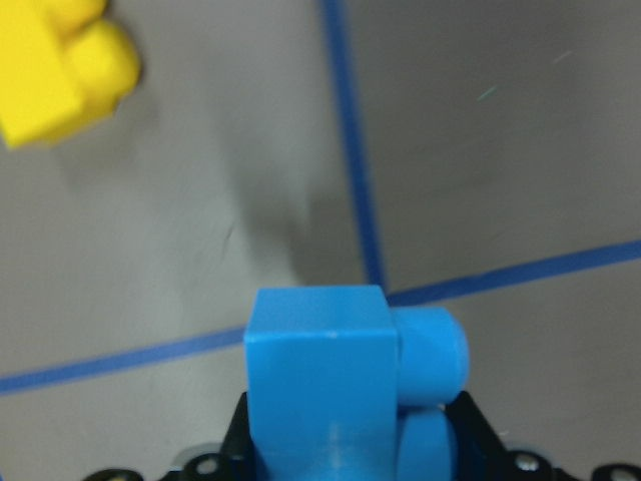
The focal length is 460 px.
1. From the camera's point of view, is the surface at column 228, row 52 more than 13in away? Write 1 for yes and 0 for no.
0
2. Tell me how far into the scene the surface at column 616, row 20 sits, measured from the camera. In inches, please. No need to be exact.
That's 9in.
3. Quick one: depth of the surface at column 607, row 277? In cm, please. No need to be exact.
Estimated at 25cm.
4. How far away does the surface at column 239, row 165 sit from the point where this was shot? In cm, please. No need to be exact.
24cm.
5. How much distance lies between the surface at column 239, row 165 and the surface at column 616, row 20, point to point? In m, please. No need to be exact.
They're about 0.20m apart.
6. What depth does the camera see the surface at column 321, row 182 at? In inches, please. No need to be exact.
Close to 10in.
